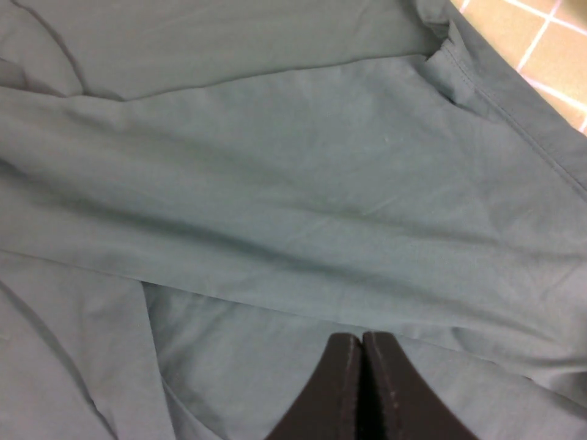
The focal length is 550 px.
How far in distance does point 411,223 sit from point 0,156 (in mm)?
284

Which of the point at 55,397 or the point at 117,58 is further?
the point at 117,58

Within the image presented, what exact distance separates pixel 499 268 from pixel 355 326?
8.5cm

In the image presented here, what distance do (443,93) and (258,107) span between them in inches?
4.57

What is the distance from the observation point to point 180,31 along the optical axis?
38.8 cm

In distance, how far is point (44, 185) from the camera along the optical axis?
0.394m

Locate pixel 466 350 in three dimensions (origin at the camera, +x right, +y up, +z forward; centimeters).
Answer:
(9.2, -7.0, 28.9)

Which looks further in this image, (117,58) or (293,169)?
(117,58)

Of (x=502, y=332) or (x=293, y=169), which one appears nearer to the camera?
(x=502, y=332)

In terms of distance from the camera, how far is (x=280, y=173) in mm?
346

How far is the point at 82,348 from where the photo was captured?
34.6 cm

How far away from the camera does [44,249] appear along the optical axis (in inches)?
15.09

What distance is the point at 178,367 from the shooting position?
0.324 meters

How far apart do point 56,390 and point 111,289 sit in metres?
0.070

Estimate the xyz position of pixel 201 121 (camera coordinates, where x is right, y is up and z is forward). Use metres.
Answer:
(-0.059, 0.064, 0.370)

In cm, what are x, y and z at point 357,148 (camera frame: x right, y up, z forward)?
(3.8, 4.3, 33.0)

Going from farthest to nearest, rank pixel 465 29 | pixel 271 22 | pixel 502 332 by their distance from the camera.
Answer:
1. pixel 271 22
2. pixel 465 29
3. pixel 502 332

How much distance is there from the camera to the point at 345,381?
0.091 meters

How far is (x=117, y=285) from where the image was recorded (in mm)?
344

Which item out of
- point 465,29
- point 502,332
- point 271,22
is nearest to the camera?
point 502,332

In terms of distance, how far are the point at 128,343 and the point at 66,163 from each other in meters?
0.136

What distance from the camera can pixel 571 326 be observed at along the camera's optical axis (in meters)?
0.278

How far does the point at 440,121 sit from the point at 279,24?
128mm
